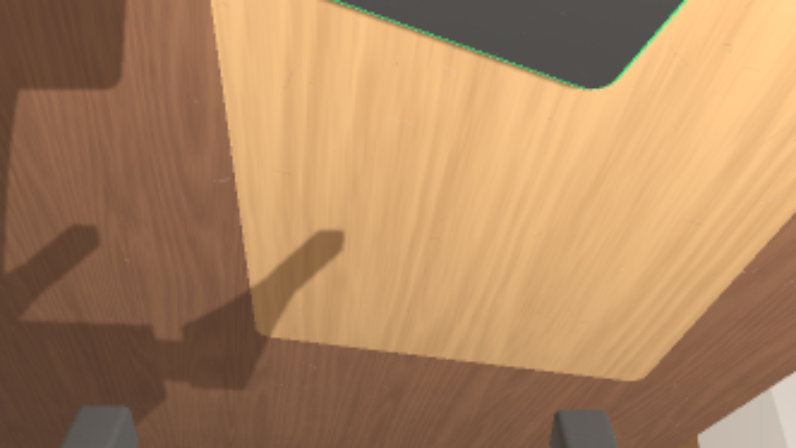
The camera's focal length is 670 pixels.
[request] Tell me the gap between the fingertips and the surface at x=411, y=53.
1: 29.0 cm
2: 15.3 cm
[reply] 2
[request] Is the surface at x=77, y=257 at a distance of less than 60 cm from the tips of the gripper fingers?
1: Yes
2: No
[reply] 1
